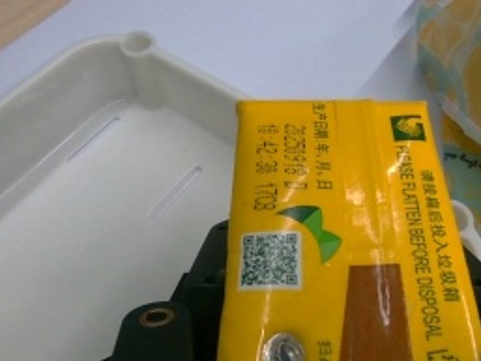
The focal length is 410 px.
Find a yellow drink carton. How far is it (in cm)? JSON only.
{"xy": [352, 272], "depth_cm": 7.4}
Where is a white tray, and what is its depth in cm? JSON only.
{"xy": [34, 187], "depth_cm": 19.7}
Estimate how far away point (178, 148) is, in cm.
21.0
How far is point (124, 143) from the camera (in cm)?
21.0
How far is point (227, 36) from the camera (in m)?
0.254
